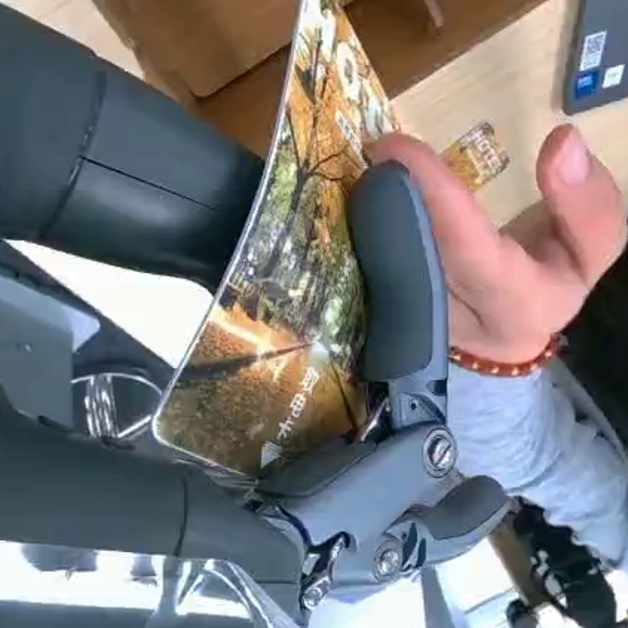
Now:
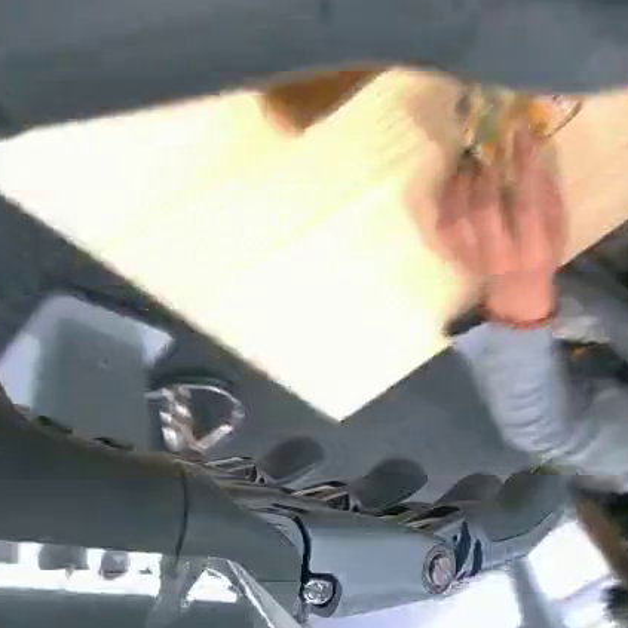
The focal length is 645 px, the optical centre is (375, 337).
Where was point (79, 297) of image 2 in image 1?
[7, 276]
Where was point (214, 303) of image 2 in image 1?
[146, 315]
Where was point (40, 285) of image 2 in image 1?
out of view
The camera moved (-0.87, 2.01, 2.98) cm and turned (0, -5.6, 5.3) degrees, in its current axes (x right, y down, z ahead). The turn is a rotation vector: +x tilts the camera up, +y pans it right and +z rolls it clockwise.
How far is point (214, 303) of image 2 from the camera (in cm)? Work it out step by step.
Match in image 1: (146, 315)
Lens distortion: small
Without the rotation = (146, 315) rotated by (0, 5.6, -5.3) degrees = (214, 333)
Disparity in y = 333 − 303 = 30 px
Pixels from centre = 333 − 337 = -4 px
Depth = (focal length × move down − pixels from centre × move ahead) / disparity = (645 × 2.01 − (-4) × 2.98) / 30 = (1296.45 − (-11.92)) / 30 = 1308.37 / 30 = 43.6 cm
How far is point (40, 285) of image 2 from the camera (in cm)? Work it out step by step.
Match in image 1: out of view, so can't triangulate
Depth ≈ 121.8 cm
